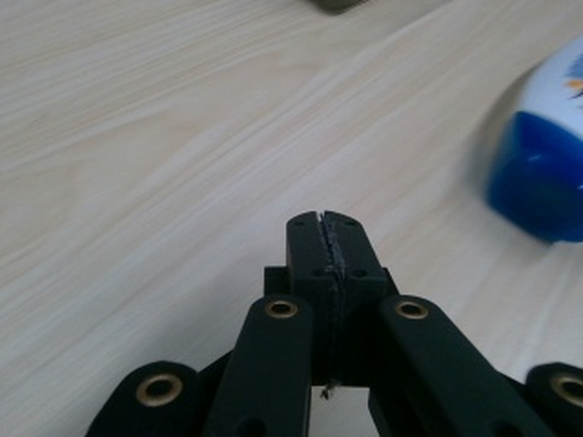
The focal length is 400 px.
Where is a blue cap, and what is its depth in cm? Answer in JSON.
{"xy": [554, 186], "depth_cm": 15.4}
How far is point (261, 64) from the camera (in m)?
0.21
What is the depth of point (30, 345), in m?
0.12
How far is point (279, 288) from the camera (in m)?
0.09
